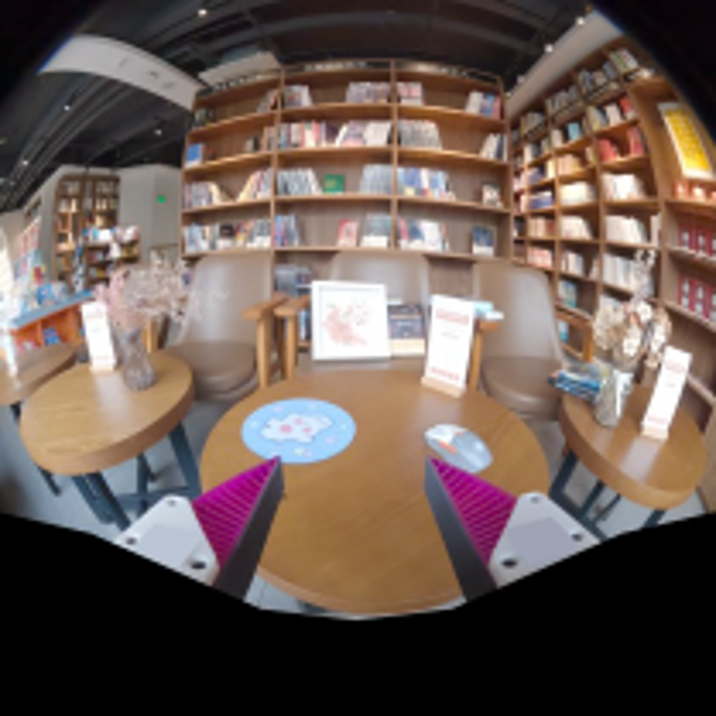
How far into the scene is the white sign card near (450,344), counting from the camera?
648 mm

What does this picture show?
It shows a gripper's two jaws over a round wooden table with a blue round mat, a computer mouse, a framed picture and a sign card, with chairs and tall bookshelves behind.

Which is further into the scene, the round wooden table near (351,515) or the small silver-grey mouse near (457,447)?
the small silver-grey mouse

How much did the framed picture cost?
The photo doesn't show what the framed picture cost, so I can't tell.

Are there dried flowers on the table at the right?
Yes, there are dried flowers in a vase on the right-hand table.

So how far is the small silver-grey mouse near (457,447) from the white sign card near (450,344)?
278 mm

